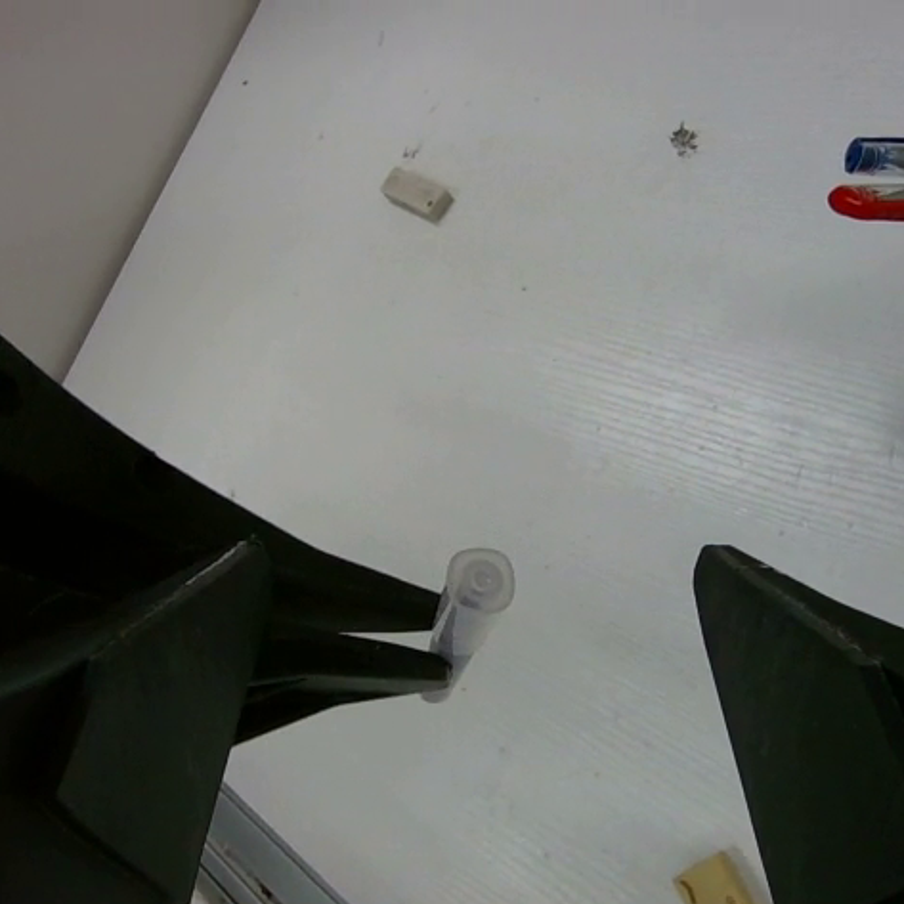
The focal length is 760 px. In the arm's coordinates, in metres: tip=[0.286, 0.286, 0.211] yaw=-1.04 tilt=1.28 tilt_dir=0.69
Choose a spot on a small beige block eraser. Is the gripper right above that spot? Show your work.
Small beige block eraser: pixel (404, 190)
Spot straight below the gripper: (497, 569)
Offset right in the picture ~ -0.168 m
Offset up in the picture ~ 0.314 m
Picture right, in the arm's axes = (cos(yaw), sin(yaw)) = (cos(-1.04), sin(-1.04)) = (0.506, -0.862)
Picture up, in the arm's axes = (-sin(yaw), cos(yaw)) = (0.862, 0.506)
Move = offset right * picture right + offset up * picture up = -0.168 * (0.506, -0.862) + 0.314 * (0.862, 0.506) = (0.186, 0.304) m
Target = tip + move = (0.286, 0.286) + (0.186, 0.304) = (0.472, 0.590) m
Distance to move = sqrt(0.186**2 + 0.304**2) = 0.356 m
Lined up (within 0.02 m)? 0.356 >= 0.02, so no
